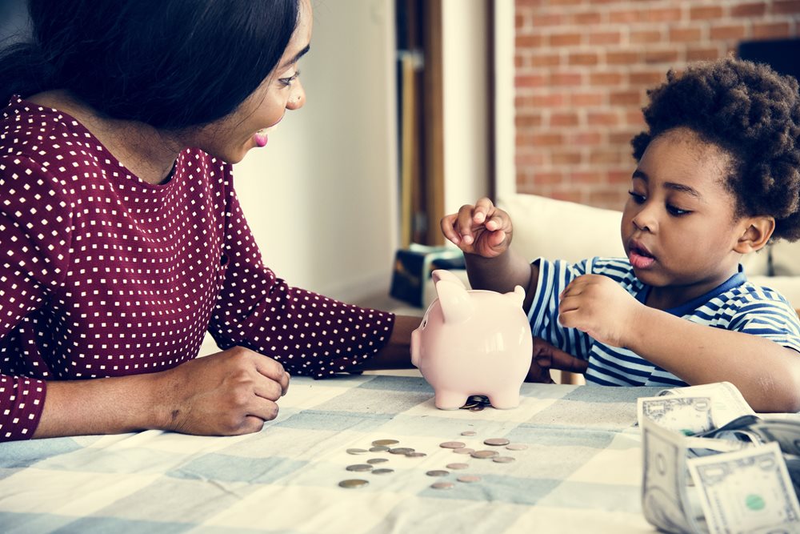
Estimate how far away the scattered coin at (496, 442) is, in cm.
84.7
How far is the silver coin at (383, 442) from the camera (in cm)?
85.4
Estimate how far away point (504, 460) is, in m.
0.791
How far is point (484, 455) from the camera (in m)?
0.806
